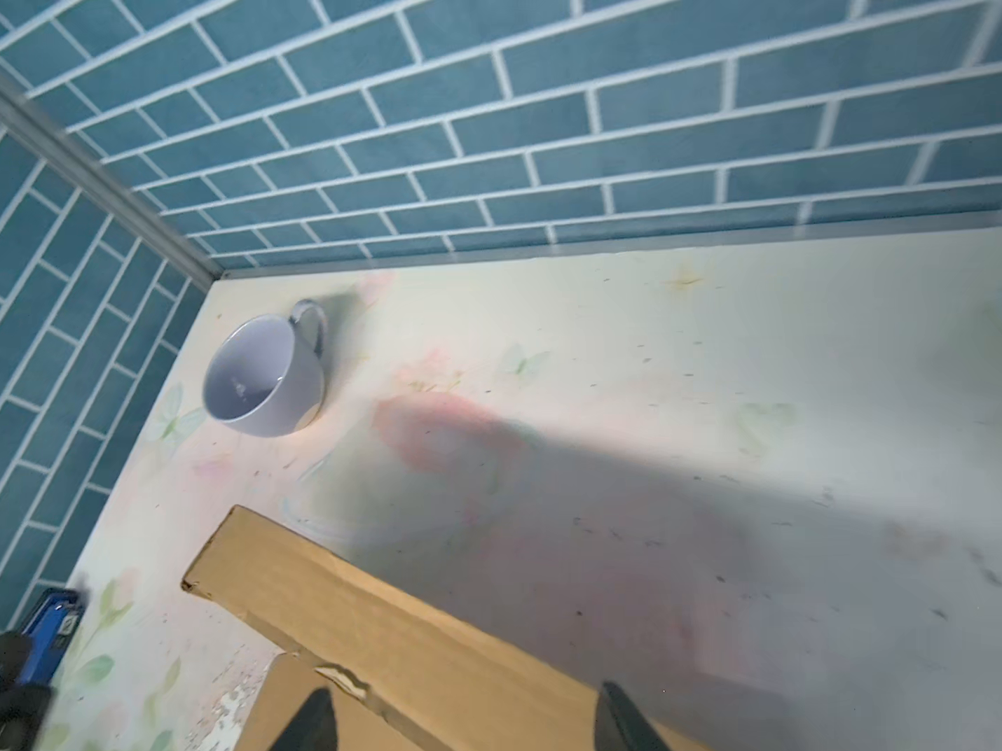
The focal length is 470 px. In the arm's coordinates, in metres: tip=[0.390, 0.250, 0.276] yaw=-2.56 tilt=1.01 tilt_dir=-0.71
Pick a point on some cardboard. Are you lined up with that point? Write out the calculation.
Cardboard: at (499, 719)
Going straight down, the gripper lands at: (565, 705)
Gap right in the image ≈ -0.026 m
Gap up in the image ≈ -0.005 m
Image right, in the arm's axes = (cos(yaw), sin(yaw)) = (cos(-2.56), sin(-2.56)) = (-0.836, -0.549)
Image up, in the arm's axes = (-sin(yaw), cos(yaw)) = (0.549, -0.836)
Move = gap right × image right + gap up × image up = -0.026 × (-0.836, -0.549) + (-0.005) × (0.549, -0.836) = (0.019, 0.018) m
Target = tip + move = (0.390, 0.250) + (0.019, 0.018) = (0.409, 0.268) m
Length of the move = √(0.019² + 0.018²) = 0.026 m
Lined up (within 0.02 m)? 0.026 ≥ 0.02, so no
